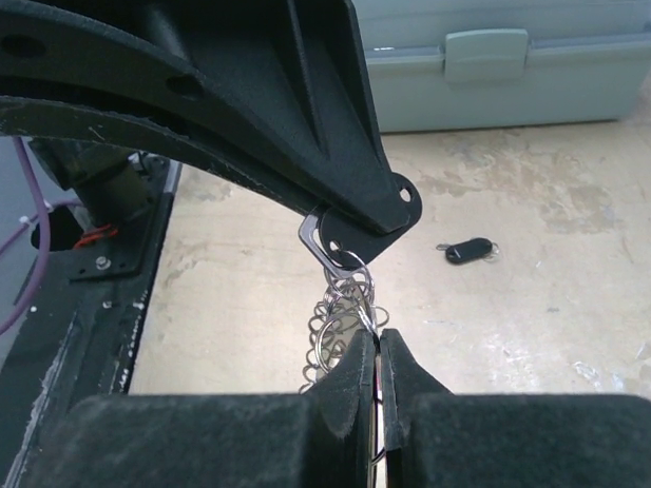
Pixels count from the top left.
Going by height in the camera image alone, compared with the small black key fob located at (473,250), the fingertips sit lower.
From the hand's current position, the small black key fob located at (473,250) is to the right.
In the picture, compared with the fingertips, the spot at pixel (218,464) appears lower.
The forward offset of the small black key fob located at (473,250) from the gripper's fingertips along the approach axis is 22.3 cm.
